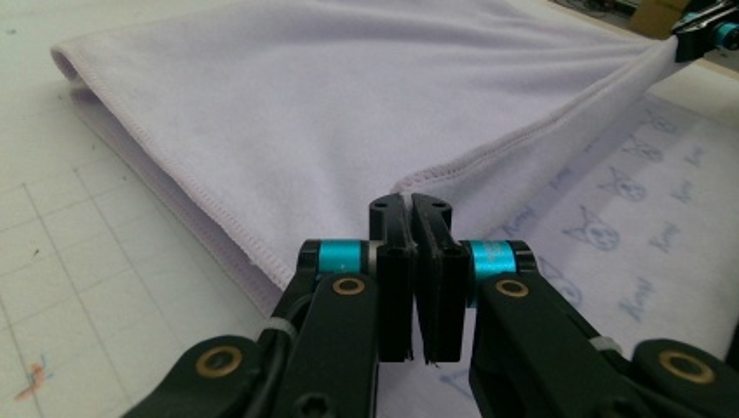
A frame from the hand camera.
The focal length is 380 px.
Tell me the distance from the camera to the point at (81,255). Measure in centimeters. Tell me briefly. It's about 15.0 cm away.
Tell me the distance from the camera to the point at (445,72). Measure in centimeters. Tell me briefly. It's about 28.0 cm away.
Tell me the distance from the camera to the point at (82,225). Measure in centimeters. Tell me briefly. It's about 16.0 cm away.
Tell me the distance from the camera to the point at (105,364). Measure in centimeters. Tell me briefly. It's about 12.4 cm away.
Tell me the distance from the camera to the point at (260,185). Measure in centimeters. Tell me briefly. It's about 18.1 cm away.
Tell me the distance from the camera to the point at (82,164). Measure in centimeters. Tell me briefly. It's about 18.4 cm away.
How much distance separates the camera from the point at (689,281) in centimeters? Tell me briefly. Maybe 18.3 cm.
